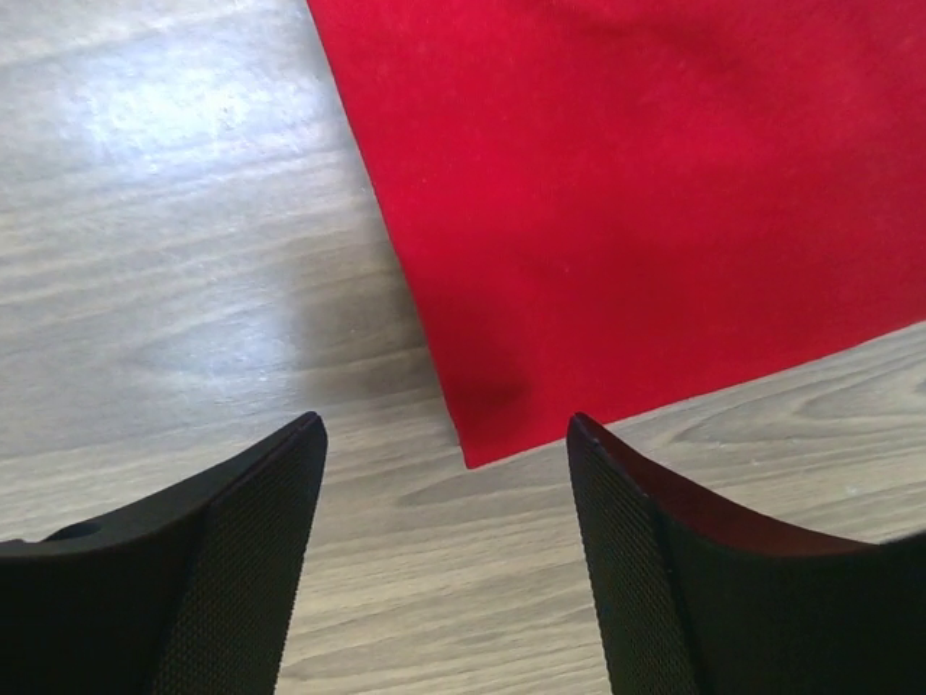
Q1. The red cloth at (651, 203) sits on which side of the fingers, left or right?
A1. Right.

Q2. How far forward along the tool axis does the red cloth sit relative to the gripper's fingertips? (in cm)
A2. 5 centimetres.

